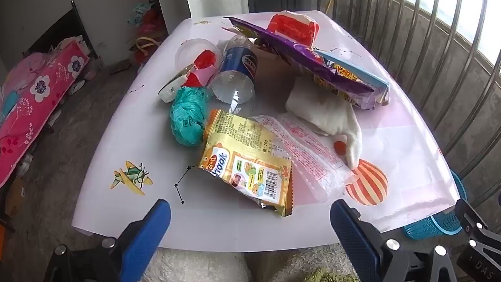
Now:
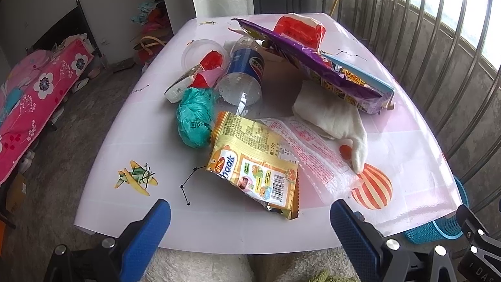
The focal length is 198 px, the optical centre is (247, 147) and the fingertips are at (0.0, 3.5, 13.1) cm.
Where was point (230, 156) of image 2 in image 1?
[222, 154]
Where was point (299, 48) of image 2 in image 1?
[290, 44]
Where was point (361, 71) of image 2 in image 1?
[354, 66]
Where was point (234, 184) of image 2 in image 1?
[226, 181]
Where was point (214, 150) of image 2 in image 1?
[206, 148]
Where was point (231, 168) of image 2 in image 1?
[223, 165]
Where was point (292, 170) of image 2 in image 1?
[285, 166]
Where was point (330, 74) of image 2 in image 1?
[322, 70]
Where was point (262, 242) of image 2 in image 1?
[257, 240]
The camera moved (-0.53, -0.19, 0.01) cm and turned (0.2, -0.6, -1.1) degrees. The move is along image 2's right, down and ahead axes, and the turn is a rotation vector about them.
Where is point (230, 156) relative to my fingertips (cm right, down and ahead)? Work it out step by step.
In image 1: (222, 154)
Lens distortion: small
Without the rotation = (222, 154) rotated by (-0.2, 0.6, 1.1) degrees = (224, 154)
Disparity in x = 224 − 230 = -6 px, too small to triangulate
Depth ≈ 17.3 cm
Right of the camera = (x − centre x) × depth / focal length = (230 − 247) × 17.3 / 198 = -1.5 cm
Down from the camera = (y − centre y) × depth / focal length = (156 − 147) × 17.3 / 198 = 0.8 cm
Offset = (right, down, depth) − fingertips = (-1.5, 0.8, 17.3) − (0.0, 3.5, 13.1) = (-1.5, -2.7, 4.2) cm
Between the fingers? no
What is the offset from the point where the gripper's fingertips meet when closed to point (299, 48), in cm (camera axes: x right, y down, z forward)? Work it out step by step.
In image 1: (290, 44)
Lens distortion: too large to triangulate
Depth ≈ 17.5 cm
Right of the camera ≈ 5.2 cm
Down from the camera ≈ -9.9 cm
Offset = (right, down, depth) − fingertips = (5.2, -9.9, 17.5) − (0.0, 3.5, 13.1) = (5.2, -13.4, 4.4) cm
Between the fingers? no
